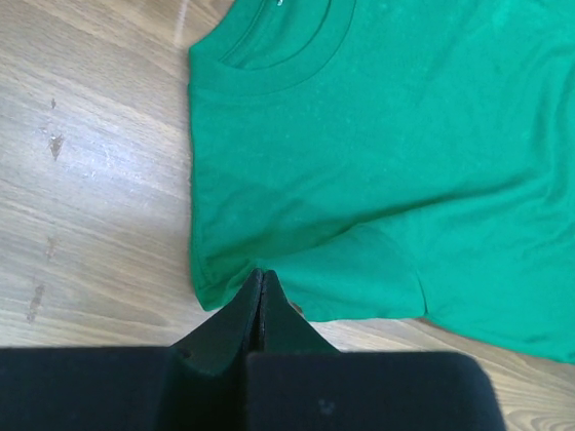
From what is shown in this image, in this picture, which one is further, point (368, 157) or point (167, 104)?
point (368, 157)

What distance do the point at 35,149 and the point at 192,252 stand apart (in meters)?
0.11

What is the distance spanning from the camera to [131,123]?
0.25m

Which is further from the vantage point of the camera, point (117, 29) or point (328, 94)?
point (328, 94)

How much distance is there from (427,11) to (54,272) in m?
0.34

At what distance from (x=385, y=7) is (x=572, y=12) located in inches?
8.71

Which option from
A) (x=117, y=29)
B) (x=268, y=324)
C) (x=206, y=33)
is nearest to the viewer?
(x=268, y=324)

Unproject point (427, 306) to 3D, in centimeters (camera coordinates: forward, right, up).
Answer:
(33.9, 11.8, -7.7)

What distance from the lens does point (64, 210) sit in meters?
0.24

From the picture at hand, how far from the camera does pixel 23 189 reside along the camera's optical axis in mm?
231

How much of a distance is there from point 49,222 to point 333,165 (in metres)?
0.20

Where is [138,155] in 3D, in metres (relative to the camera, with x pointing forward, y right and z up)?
(0.255, -0.095, 0.038)

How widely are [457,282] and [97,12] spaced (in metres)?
0.34

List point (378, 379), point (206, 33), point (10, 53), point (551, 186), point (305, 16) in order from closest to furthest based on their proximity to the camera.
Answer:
point (378, 379) < point (10, 53) < point (206, 33) < point (305, 16) < point (551, 186)

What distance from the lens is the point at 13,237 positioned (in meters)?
0.23

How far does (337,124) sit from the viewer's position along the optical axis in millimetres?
307

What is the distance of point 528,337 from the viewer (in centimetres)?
38.7

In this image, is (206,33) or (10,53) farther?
(206,33)

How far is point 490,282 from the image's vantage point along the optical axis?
1.204 ft

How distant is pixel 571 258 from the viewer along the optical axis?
0.41 metres

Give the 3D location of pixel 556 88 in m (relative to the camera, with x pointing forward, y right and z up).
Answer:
(0.398, 0.262, 0.124)

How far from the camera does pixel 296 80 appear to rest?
29.4 centimetres

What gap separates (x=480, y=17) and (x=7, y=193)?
0.39 m
